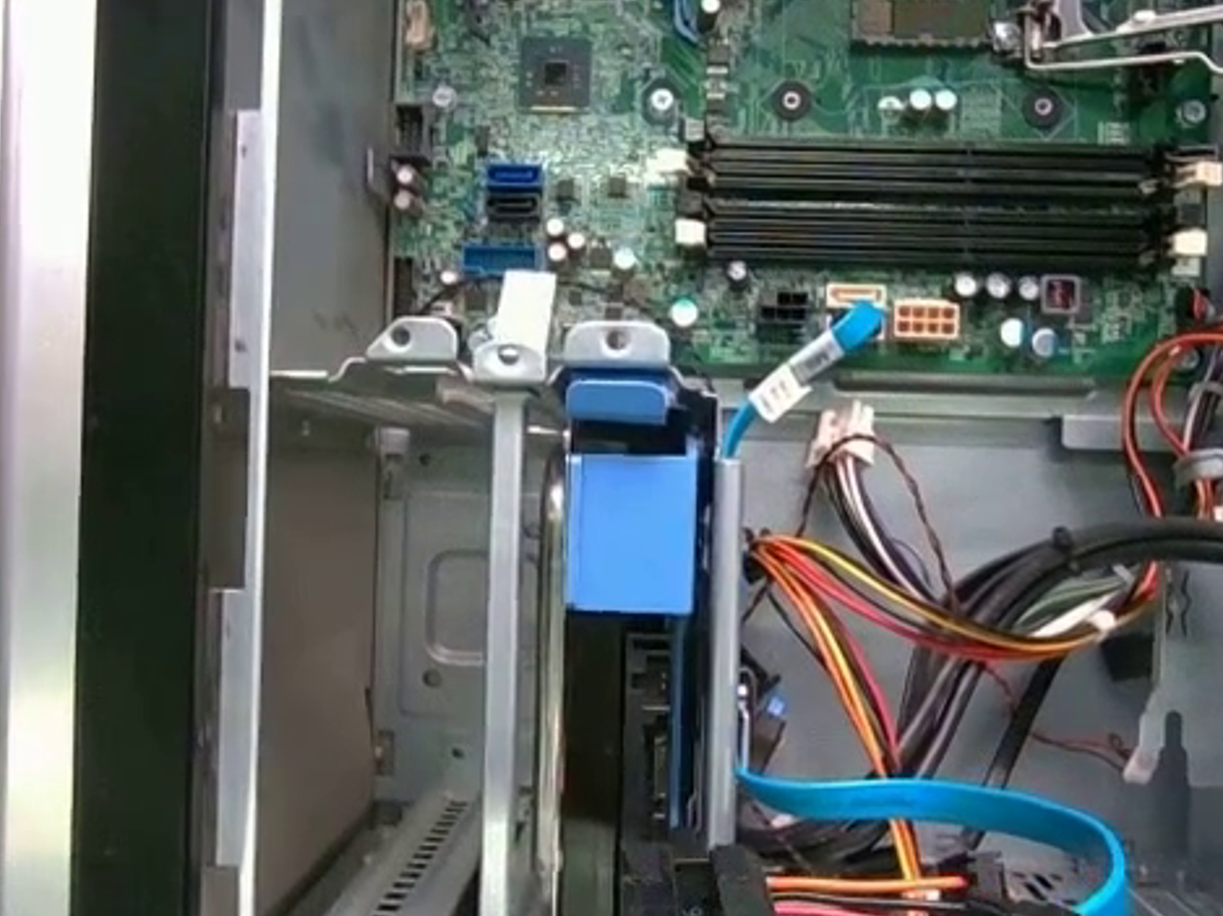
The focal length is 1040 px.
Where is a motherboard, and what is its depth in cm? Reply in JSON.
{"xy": [718, 84], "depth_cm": 30.9}
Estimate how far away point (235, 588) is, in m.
0.16
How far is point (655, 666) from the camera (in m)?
0.17
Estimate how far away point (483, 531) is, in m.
0.33
